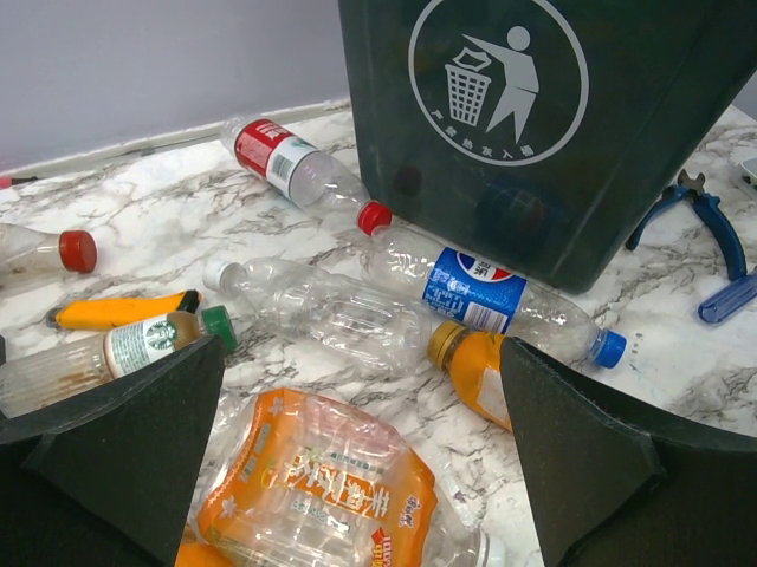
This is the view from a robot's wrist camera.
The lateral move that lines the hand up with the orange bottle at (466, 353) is 72 mm to the right.
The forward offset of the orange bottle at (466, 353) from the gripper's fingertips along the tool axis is 111 mm.
